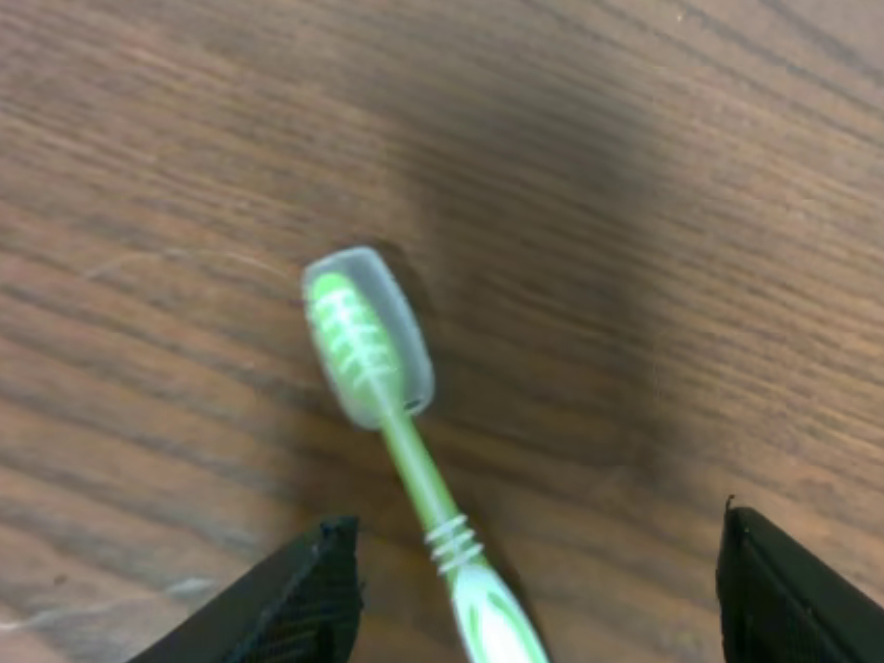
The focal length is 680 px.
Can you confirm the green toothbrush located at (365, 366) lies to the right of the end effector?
no
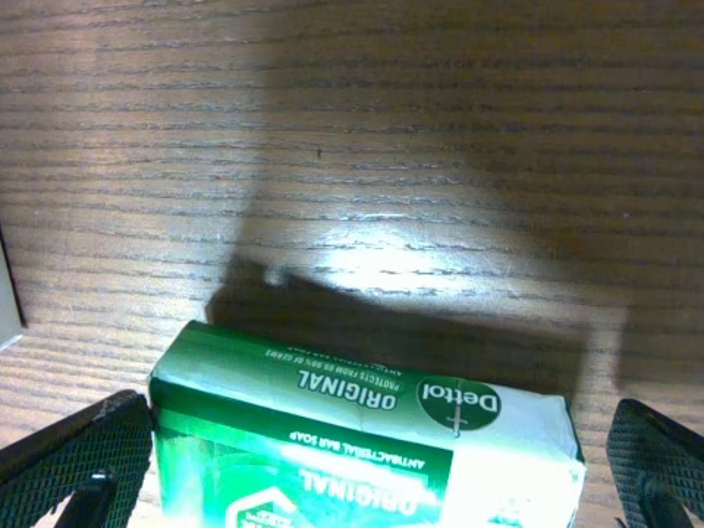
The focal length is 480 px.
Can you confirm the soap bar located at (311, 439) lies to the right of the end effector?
no
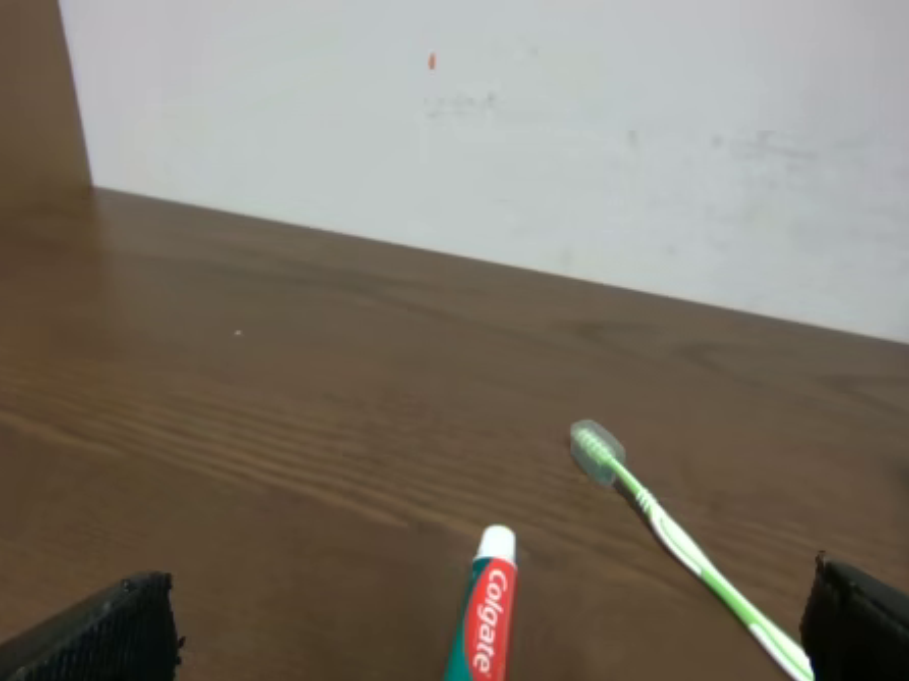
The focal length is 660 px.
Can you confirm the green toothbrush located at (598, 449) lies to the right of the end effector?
yes
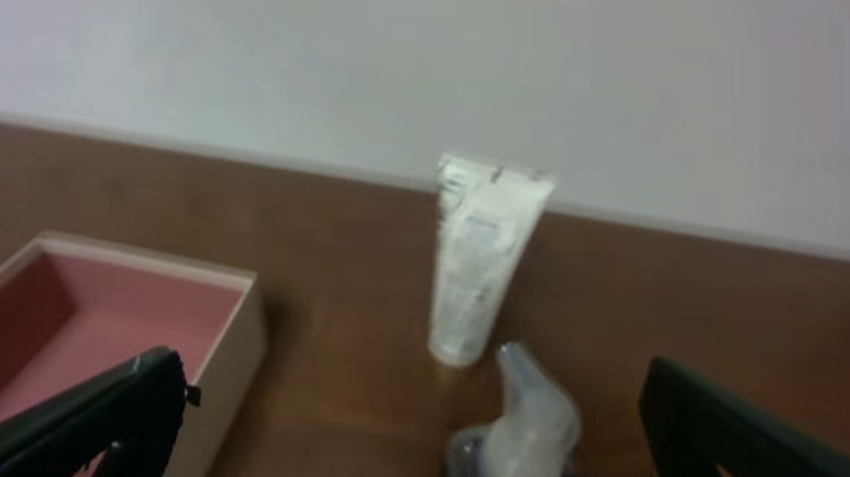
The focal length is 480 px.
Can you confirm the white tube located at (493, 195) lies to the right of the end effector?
yes
